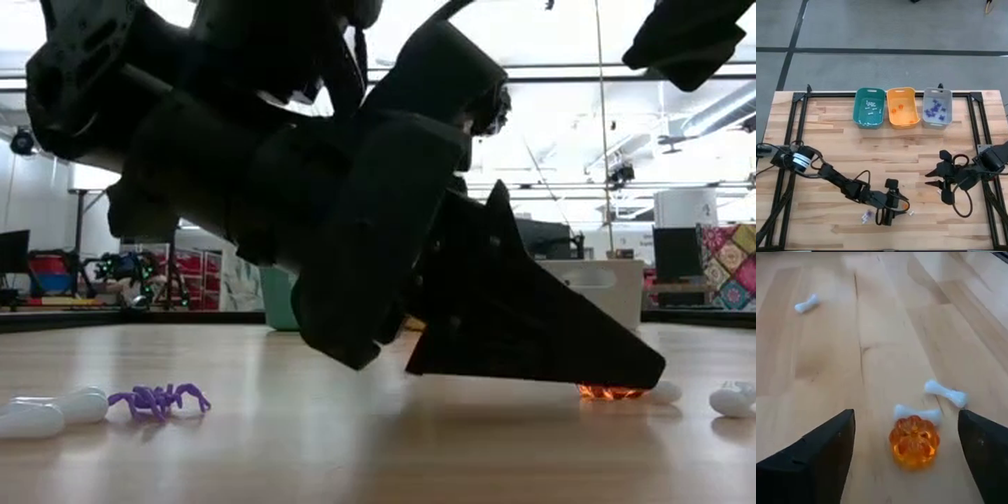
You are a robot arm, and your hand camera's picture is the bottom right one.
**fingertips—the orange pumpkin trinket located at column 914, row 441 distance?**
0.011 meters.

